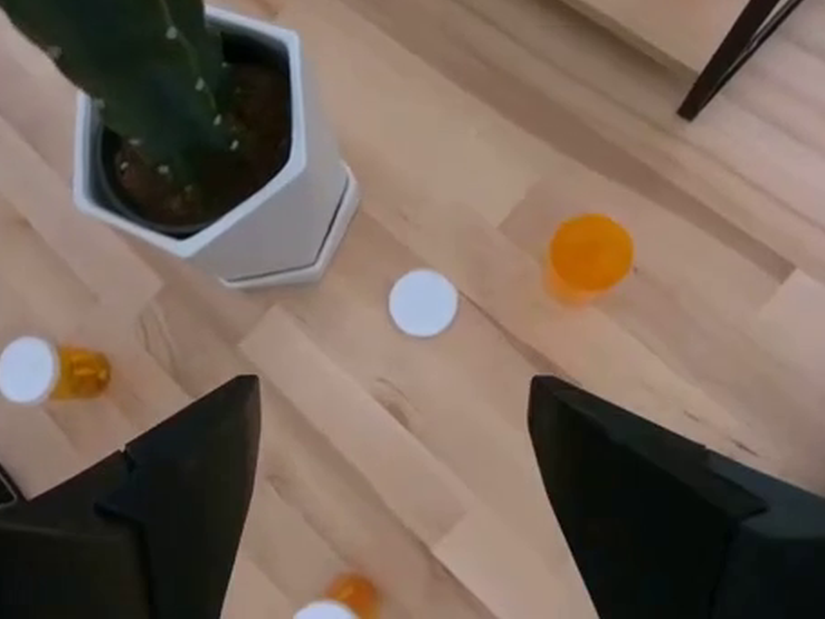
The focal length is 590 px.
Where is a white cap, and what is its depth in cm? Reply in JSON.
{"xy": [28, 362], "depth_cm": 38.7}
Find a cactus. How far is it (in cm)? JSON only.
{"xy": [111, 19], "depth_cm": 18.0}
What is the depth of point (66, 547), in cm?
4.5
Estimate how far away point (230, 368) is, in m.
0.42
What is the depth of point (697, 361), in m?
0.35
